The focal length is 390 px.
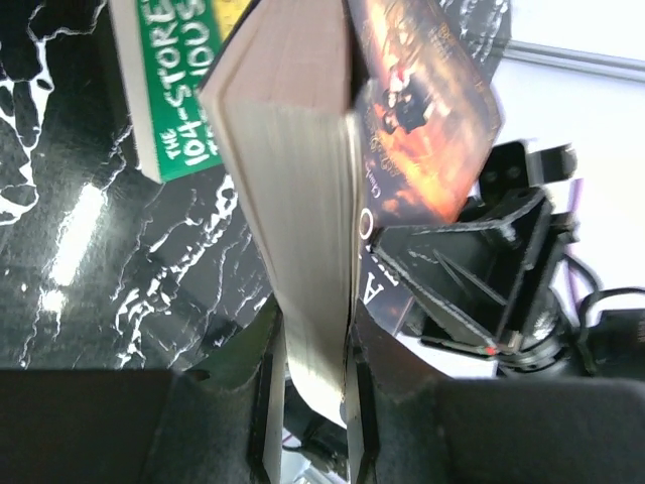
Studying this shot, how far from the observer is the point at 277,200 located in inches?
3.72

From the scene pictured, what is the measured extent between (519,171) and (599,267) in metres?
0.588

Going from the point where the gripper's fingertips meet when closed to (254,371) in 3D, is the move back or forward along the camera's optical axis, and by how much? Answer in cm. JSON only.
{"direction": "back", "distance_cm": 6.9}

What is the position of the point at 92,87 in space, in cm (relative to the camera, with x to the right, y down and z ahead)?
(-13.3, -9.1, 22.3)

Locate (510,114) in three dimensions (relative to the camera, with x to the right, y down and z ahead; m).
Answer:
(0.390, -0.275, 0.816)

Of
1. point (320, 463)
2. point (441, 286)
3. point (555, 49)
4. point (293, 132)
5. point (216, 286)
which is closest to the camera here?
point (293, 132)

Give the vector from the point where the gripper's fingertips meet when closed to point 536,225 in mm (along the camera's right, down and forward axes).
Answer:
(118, -30, 64)

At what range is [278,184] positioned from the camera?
3.63 inches

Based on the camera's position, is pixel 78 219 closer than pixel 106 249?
Yes

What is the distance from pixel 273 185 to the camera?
0.092 m

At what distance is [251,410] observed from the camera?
7.8cm

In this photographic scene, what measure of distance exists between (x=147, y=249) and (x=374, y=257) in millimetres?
194

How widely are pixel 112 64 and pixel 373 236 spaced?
0.184 metres

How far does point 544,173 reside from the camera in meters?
0.265

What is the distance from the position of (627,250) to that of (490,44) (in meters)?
0.450

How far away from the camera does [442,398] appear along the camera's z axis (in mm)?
43

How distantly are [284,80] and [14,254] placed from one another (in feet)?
0.746

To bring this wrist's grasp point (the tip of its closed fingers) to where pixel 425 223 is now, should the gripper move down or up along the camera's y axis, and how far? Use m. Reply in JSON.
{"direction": "up", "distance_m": 0.031}

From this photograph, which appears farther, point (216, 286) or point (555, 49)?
point (555, 49)

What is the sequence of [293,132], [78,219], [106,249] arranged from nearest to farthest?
[293,132] < [78,219] < [106,249]

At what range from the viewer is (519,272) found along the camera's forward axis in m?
0.203

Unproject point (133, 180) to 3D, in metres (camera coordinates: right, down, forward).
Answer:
(-0.131, -0.045, 0.269)

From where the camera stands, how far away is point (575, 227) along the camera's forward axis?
219 mm

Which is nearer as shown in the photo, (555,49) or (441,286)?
(441,286)

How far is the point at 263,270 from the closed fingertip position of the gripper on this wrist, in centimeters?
29.6

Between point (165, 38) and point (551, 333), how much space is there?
28.7 centimetres

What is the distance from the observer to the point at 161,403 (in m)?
0.041
